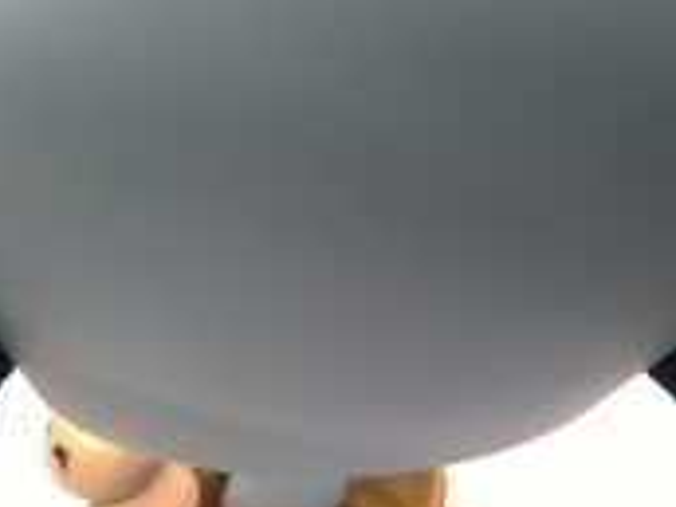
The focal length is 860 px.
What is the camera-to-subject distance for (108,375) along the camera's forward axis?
0.252 ft

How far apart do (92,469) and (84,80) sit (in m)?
0.133

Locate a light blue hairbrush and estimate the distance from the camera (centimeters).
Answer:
(406, 84), 5.3 centimeters

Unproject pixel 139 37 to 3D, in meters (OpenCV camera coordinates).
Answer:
(-0.012, -0.013, 0.051)

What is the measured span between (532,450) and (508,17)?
255mm

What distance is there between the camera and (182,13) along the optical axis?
5.0 cm

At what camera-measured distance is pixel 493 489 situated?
277mm

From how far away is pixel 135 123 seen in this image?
0.180 ft

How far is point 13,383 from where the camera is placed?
32.7 centimetres

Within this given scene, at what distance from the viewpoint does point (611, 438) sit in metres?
0.290

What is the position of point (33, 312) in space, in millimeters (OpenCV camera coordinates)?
(-26, 5, 72)

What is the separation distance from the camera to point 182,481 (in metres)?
0.186

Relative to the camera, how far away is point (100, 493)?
0.172 metres
